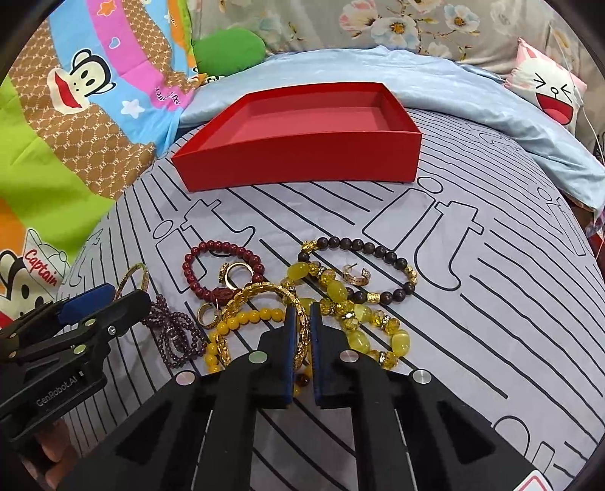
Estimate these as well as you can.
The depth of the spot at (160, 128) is 37.5 centimeters.
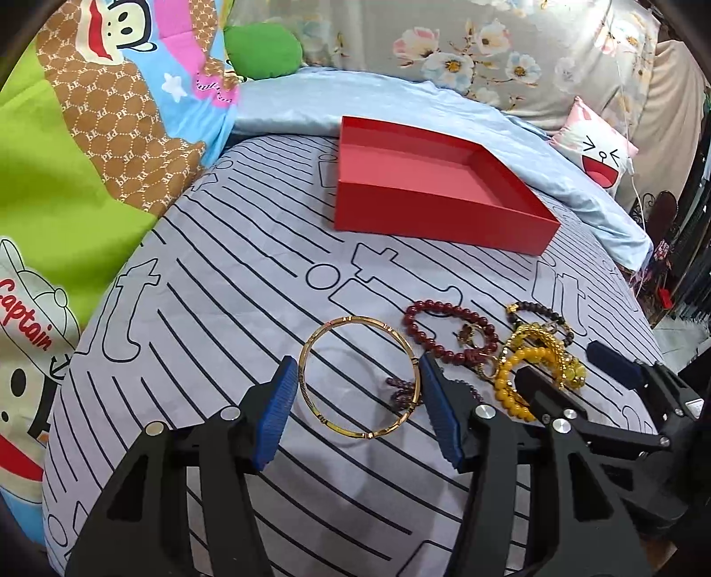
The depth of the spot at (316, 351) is 15.9 centimeters.
